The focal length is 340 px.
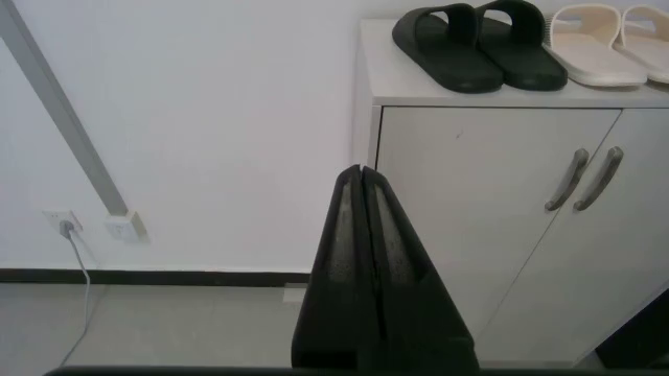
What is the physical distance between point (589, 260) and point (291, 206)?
23.56 inches

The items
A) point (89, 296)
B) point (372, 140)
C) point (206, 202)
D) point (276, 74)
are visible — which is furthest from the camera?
point (89, 296)

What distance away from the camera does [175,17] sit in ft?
1.85

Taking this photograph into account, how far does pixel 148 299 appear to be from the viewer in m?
1.01

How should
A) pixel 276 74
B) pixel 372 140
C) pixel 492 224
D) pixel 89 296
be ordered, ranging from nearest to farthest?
1. pixel 372 140
2. pixel 492 224
3. pixel 276 74
4. pixel 89 296

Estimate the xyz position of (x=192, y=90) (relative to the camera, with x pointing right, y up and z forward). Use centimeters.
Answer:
(-26.0, 19.4, 64.3)

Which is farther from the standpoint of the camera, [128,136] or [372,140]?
[128,136]

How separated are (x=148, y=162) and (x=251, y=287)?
0.49m

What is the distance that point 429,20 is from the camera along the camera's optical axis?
466 millimetres

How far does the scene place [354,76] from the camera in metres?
0.62

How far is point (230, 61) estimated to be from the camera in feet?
2.00

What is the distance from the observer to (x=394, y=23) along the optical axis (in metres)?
0.53

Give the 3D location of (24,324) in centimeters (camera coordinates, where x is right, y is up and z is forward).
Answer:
(-86.3, -37.2, 95.6)

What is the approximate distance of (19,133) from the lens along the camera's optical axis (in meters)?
0.70

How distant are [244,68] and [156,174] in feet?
1.12

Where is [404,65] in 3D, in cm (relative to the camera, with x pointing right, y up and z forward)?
(8.6, 15.0, 39.7)

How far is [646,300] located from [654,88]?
0.45 metres

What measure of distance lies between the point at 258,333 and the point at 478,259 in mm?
679

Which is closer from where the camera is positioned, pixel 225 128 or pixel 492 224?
pixel 492 224

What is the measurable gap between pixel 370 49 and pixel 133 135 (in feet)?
1.77

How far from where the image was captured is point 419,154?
382 mm

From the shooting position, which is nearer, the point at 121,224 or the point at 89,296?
the point at 121,224

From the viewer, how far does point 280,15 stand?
565mm
